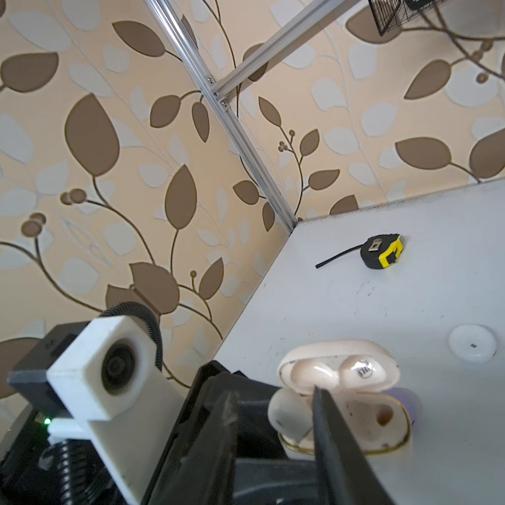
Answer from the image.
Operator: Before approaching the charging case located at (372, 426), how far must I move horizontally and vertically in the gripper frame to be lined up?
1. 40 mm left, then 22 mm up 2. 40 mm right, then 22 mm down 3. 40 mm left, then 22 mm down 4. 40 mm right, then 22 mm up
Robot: 2.
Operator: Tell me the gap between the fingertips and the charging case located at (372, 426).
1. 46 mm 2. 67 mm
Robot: 1.
